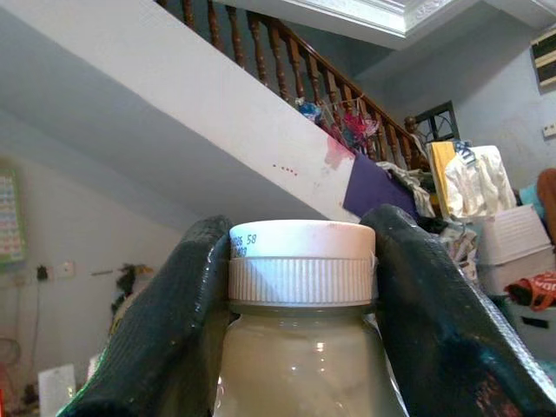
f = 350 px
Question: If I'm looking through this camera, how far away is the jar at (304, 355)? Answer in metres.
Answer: 0.073 metres

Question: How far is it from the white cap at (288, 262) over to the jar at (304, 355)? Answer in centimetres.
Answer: 2.0 centimetres

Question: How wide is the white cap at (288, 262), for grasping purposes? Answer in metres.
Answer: 0.018 metres

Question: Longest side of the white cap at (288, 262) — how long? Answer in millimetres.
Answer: 31 millimetres

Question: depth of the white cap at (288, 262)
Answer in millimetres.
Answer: 73 millimetres

